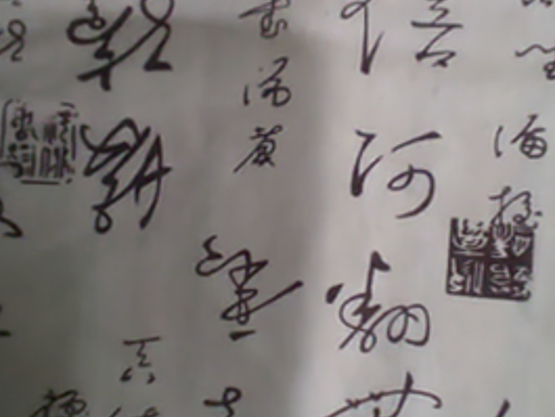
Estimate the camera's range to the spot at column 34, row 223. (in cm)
35.6 centimeters
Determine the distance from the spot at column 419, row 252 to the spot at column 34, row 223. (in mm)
143 millimeters
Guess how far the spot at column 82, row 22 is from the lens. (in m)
0.359 meters
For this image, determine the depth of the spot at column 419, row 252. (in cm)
34.8 centimeters
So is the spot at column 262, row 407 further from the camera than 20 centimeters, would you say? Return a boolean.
true
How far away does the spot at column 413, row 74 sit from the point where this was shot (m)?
0.352 meters
